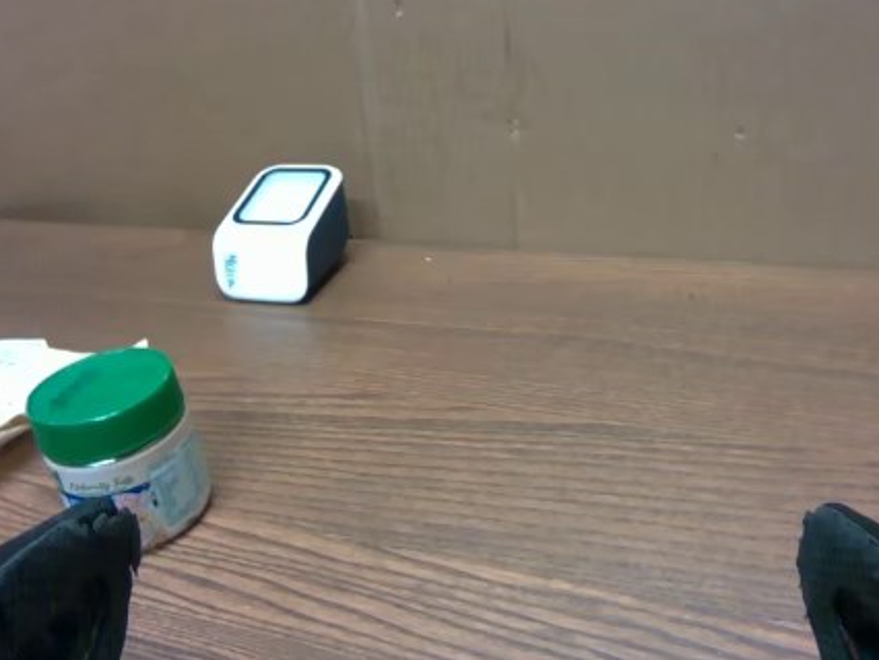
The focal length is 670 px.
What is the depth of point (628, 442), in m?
0.388
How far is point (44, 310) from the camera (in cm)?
59.4
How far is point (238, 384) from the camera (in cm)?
46.7
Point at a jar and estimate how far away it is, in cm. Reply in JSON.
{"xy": [112, 425], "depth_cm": 29.9}
